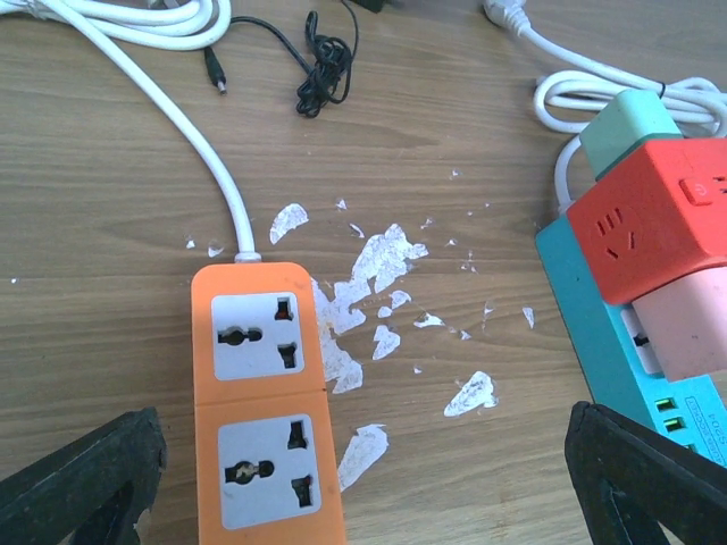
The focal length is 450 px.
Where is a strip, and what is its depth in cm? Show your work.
Position in the image: (261, 397)
Opposite edges: (195, 407), (328, 402)
Size in the image = sqrt((328 - 195)^2 + (407 - 402)^2) = 133 px
True size ≈ 4.8 cm
Distance = focal length * true size / size in the image = 450 * 4.8 / 133 = 16.2 cm
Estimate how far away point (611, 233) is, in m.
0.219
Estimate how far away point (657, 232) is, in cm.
19.5
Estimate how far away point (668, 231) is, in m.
0.189
